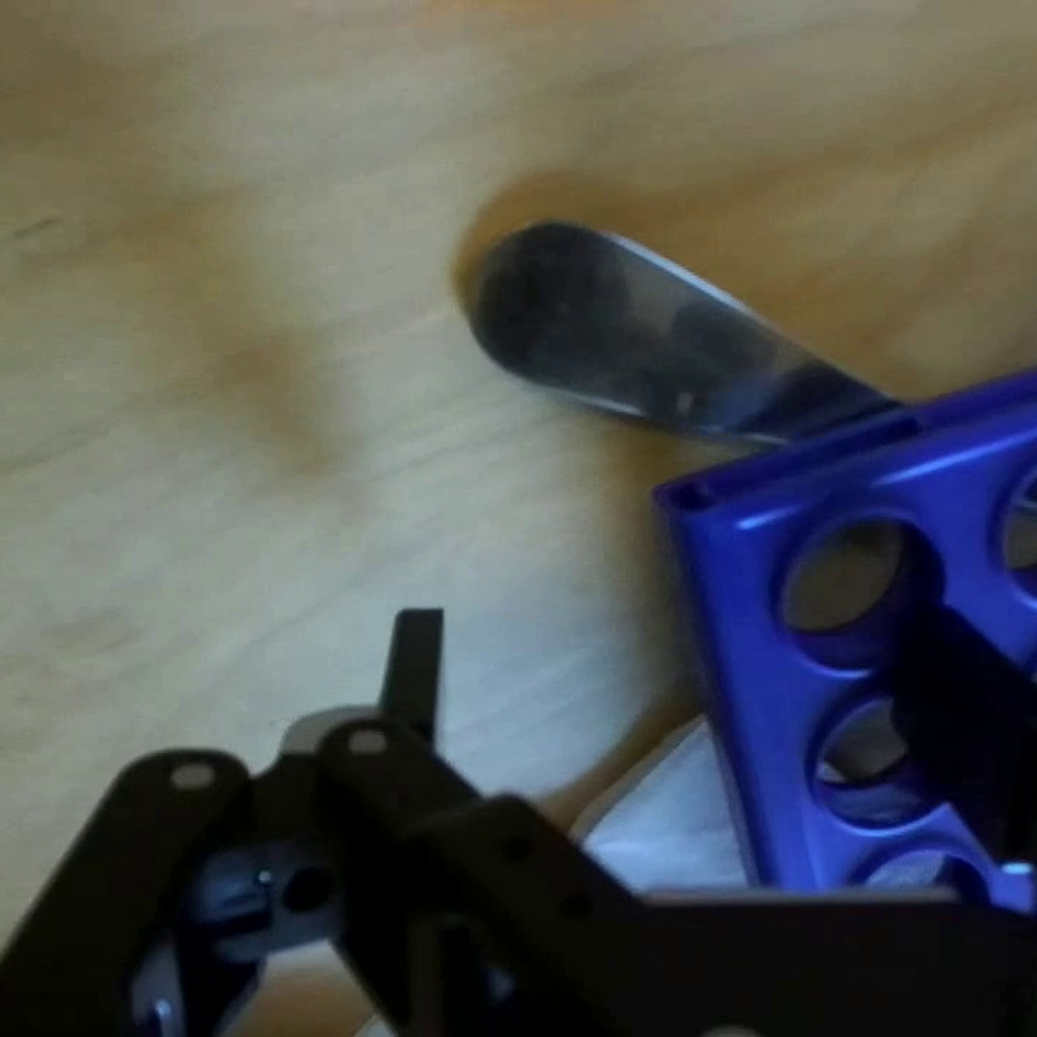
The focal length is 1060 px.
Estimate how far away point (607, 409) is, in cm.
16.7
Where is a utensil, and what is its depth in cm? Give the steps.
Location: (657, 339)
Edges: (650, 422), (717, 288)
Apparent size = √((717 - 650)² + (422 - 288)²) = 150 px
Physical size ≈ 2.3 cm
Distance from the camera = focal length × physical size / apparent size = 1060 × 2.3 / 150 = 16.3 cm
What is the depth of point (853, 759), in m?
0.178
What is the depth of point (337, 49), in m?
0.138
